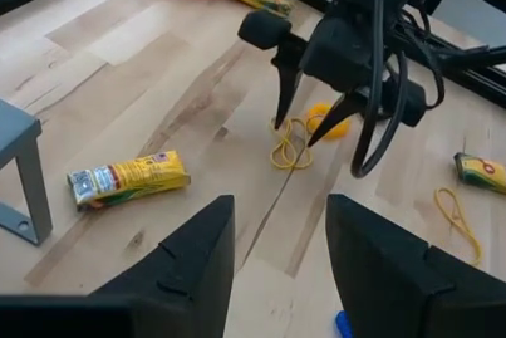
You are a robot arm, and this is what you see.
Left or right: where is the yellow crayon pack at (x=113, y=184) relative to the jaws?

Left.

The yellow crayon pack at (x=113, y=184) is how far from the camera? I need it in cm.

32.5 cm.

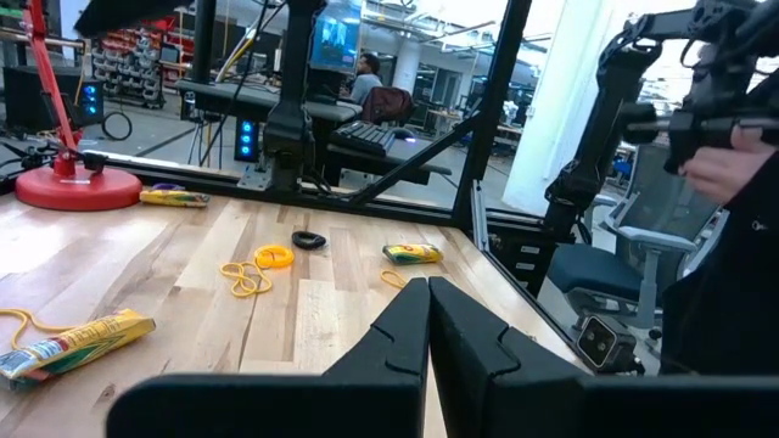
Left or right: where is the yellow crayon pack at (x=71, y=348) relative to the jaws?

Left.

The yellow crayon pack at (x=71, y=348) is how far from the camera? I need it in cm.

28.2 cm.

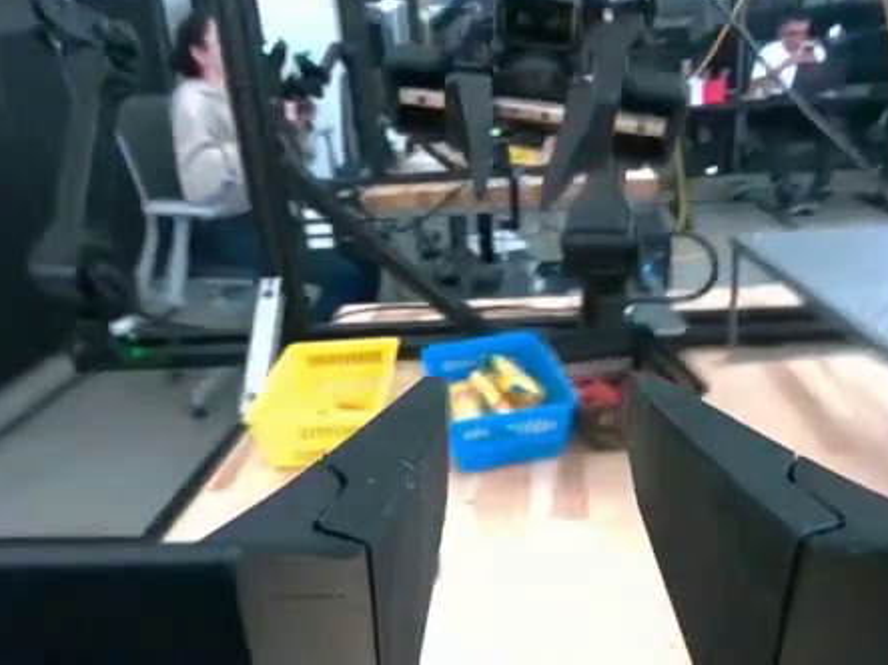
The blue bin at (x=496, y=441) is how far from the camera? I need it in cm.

52.6 cm.

